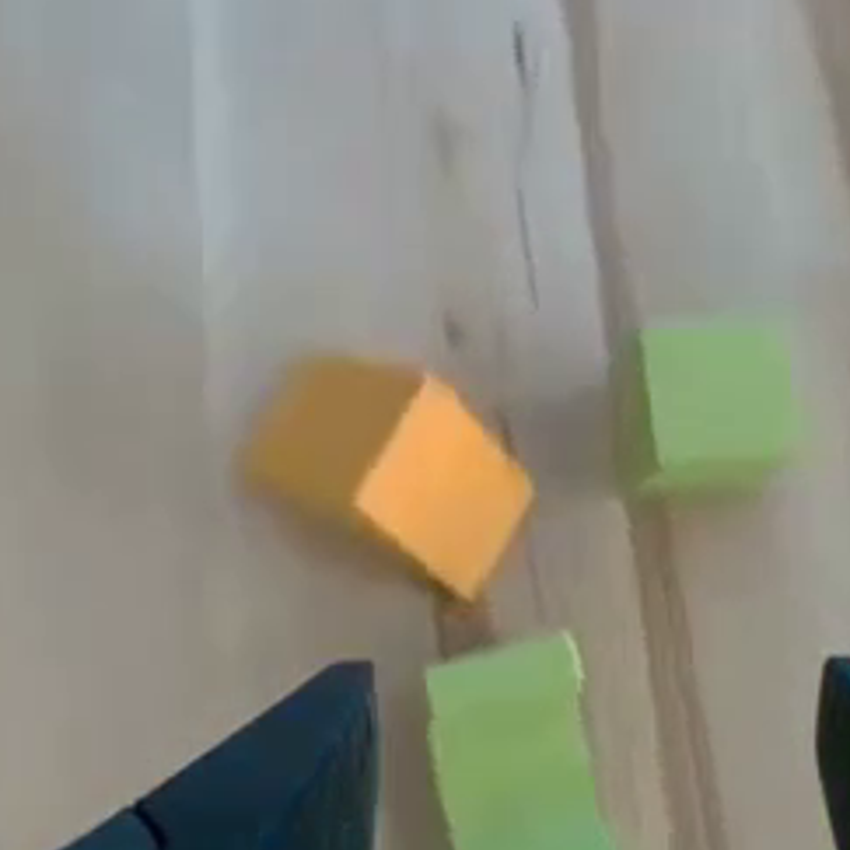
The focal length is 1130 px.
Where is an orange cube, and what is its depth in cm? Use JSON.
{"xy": [390, 473], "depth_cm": 21.5}
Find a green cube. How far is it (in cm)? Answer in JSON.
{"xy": [711, 407], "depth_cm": 22.4}
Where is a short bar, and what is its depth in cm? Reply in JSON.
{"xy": [536, 823], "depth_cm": 22.2}
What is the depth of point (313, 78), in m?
0.263
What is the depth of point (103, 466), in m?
0.237
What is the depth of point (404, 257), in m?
0.256
